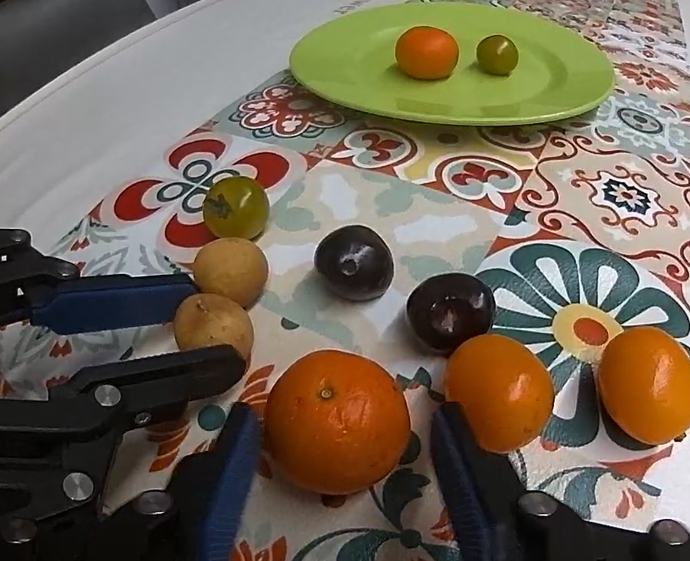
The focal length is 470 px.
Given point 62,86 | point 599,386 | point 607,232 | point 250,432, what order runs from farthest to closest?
point 62,86, point 607,232, point 599,386, point 250,432

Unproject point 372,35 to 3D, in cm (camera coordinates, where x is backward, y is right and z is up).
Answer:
(-33.0, 2.1, 18.9)

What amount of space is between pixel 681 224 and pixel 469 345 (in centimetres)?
14.5

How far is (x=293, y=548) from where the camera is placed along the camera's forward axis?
11.7 cm

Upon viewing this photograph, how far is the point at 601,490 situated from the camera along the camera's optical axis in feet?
0.382

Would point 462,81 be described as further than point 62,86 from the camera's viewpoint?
No

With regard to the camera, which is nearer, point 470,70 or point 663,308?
point 663,308

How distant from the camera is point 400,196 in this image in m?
0.212

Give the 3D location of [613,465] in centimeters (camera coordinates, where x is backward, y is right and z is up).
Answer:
(-12.1, 8.3, -5.7)

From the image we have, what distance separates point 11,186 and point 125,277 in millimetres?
224

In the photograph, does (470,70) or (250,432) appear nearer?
(250,432)

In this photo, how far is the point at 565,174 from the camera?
0.700 feet

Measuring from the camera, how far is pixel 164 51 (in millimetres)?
410

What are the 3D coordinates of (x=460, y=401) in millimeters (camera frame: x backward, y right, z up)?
(-121, 31, -32)

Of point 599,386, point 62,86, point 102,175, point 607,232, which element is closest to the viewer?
point 599,386

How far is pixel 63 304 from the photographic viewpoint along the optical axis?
0.128m

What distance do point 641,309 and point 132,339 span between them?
20.0 centimetres

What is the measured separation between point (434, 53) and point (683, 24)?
416mm

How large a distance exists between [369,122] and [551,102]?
0.106m

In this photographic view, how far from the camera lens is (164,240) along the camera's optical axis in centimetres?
21.0

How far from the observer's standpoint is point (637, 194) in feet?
0.653

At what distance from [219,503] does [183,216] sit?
16.9 cm

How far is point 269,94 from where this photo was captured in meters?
0.299
